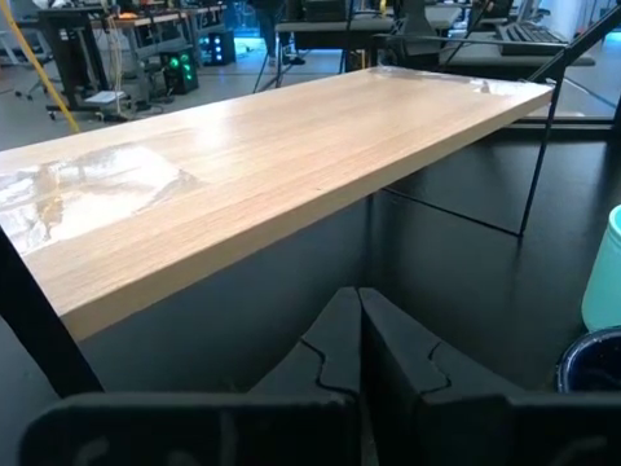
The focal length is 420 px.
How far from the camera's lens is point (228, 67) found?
5.147 metres

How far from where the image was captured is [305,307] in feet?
1.111

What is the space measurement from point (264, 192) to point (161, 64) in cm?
454.8

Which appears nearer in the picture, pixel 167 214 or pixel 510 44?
pixel 167 214

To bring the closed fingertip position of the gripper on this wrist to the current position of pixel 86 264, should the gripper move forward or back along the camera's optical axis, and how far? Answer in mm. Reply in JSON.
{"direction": "forward", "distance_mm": 37}

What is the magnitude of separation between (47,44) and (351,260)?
13.612ft

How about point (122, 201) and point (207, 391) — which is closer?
point (122, 201)

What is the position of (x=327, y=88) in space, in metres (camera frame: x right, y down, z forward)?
(0.016, -0.134, 0.390)

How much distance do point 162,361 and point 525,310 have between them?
276 mm

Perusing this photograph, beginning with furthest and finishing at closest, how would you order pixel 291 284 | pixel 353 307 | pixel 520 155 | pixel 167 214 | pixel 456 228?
pixel 520 155 → pixel 456 228 → pixel 291 284 → pixel 167 214 → pixel 353 307

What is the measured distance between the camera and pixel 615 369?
0.593 ft

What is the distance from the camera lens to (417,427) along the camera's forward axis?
0.198 ft

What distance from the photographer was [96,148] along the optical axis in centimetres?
25.8

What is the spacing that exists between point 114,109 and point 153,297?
157.44 inches

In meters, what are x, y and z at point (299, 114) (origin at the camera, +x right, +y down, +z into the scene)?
(-0.008, -0.088, 0.311)

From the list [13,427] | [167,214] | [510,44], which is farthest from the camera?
[510,44]

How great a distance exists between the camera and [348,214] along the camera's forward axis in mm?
474

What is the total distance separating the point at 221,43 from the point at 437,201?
16.221 feet

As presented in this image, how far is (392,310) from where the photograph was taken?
0.088 m

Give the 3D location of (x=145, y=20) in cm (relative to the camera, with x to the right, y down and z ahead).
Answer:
(-152.3, -196.9, 390.0)

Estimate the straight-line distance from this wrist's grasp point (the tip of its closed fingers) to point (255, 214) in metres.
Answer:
0.080

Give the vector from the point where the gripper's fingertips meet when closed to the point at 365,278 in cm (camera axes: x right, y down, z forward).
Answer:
(3.6, 2.0, 25.8)

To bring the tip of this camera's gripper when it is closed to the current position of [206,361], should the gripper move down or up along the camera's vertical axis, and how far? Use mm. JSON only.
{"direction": "down", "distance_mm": 70}

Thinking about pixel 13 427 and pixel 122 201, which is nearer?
pixel 122 201

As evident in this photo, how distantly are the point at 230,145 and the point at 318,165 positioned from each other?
65 millimetres

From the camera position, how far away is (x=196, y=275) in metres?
0.153

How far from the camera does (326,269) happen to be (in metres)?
0.382
